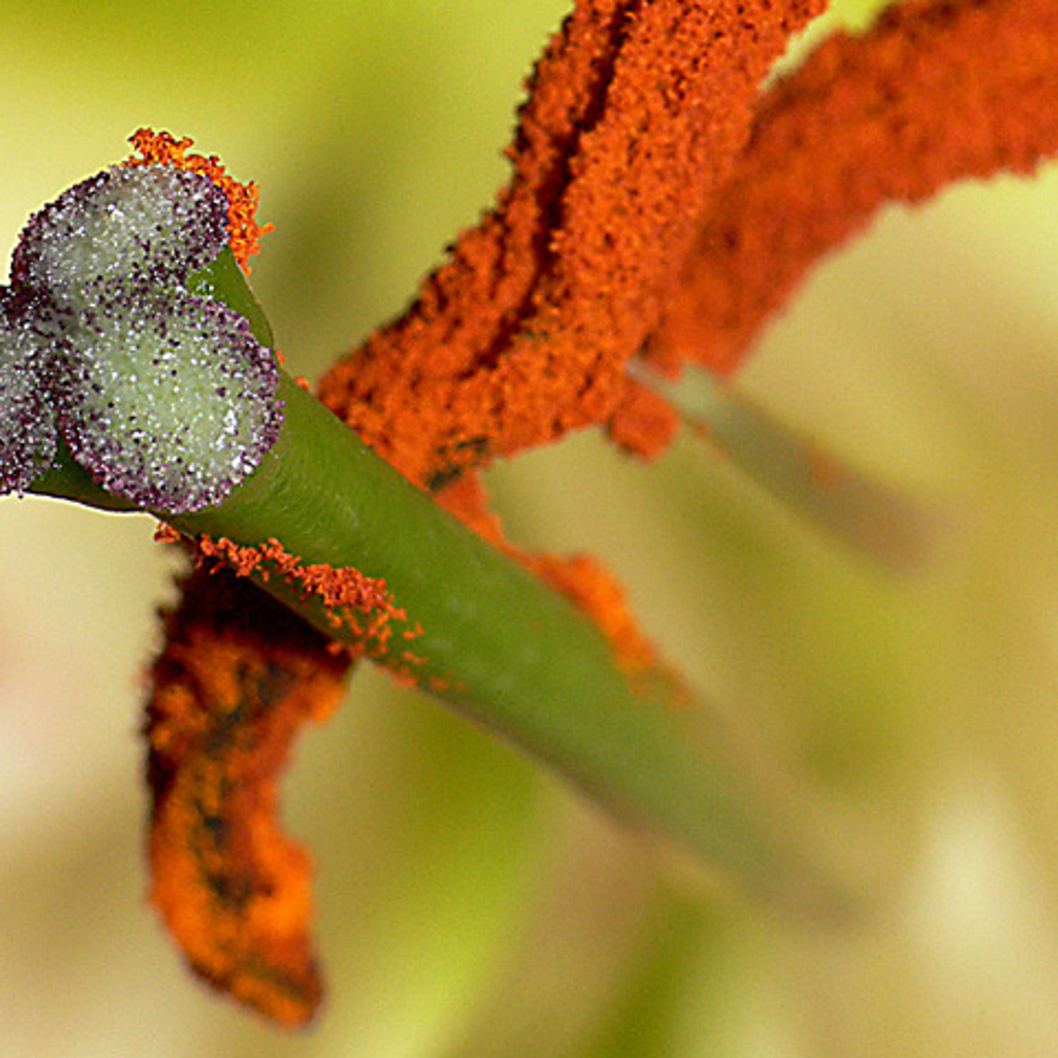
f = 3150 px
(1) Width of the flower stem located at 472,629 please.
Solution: 0.5cm.
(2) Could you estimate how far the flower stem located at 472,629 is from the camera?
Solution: 10.3cm.
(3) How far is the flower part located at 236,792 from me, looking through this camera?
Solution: 11.6cm.
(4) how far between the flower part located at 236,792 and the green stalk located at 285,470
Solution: 3.0cm.
